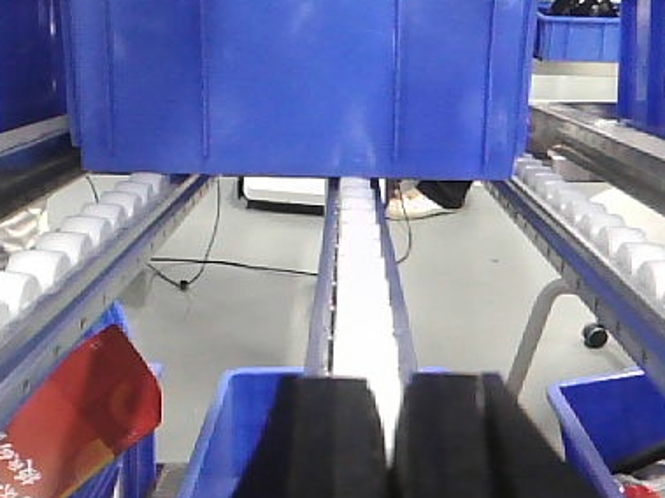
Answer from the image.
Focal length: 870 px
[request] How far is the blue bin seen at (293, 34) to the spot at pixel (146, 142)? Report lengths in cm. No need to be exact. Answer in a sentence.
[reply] The blue bin seen at (293, 34) and the spot at pixel (146, 142) sit about 13cm from each other.
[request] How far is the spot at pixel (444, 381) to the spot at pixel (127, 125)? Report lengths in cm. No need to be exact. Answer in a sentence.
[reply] The spot at pixel (444, 381) and the spot at pixel (127, 125) sit about 55cm from each other.
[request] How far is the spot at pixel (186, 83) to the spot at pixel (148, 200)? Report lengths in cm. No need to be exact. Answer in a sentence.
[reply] The spot at pixel (186, 83) and the spot at pixel (148, 200) sit about 9cm from each other.
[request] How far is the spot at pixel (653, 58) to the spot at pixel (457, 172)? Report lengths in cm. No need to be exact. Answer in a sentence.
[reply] The spot at pixel (653, 58) and the spot at pixel (457, 172) sit about 31cm from each other.
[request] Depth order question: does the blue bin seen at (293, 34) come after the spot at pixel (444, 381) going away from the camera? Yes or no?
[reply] yes
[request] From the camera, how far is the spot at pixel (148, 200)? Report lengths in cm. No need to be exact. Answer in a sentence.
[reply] The camera sees the spot at pixel (148, 200) at a depth of 60cm.
